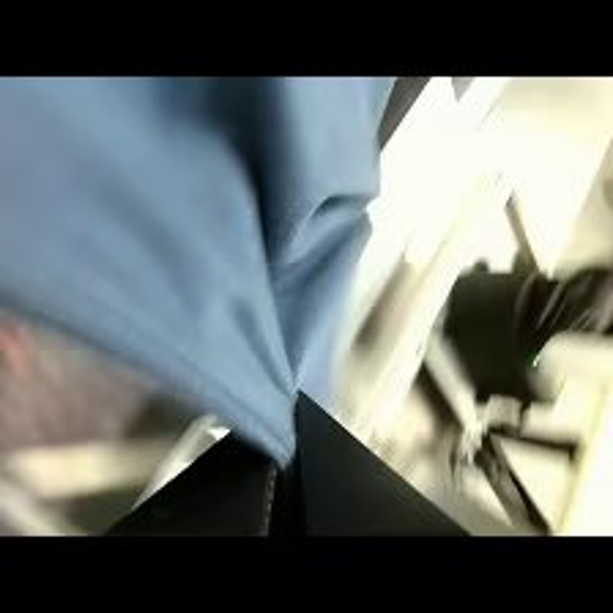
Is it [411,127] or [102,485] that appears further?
[411,127]

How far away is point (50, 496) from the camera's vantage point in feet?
1.323

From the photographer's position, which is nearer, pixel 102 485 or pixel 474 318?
pixel 102 485

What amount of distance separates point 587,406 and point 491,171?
1.227 feet

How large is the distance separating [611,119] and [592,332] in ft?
1.839

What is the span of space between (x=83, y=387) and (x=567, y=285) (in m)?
0.414

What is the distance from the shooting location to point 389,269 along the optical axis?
1.998 feet

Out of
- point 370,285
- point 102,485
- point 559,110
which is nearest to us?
point 102,485

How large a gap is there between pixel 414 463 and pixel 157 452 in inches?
10.80

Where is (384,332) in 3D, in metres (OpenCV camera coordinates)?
(0.091, 0.015, 0.608)

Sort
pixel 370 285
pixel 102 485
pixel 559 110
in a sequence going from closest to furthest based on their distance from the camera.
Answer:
1. pixel 102 485
2. pixel 370 285
3. pixel 559 110

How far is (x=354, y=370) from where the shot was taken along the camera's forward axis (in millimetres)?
581

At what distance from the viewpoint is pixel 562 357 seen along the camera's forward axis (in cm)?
57.6

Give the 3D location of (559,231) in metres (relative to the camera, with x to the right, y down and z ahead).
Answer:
(0.355, -0.111, 0.852)

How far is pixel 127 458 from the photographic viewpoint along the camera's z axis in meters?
0.439

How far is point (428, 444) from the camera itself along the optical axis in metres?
0.648

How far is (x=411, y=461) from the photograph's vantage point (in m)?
0.622

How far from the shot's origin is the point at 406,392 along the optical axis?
2.020ft

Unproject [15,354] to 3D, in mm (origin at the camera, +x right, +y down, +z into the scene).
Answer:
(-156, 22, 378)

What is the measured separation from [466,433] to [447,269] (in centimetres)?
17.3

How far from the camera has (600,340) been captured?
1.819 feet

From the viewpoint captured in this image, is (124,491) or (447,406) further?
(447,406)

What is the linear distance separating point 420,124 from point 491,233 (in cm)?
16.2
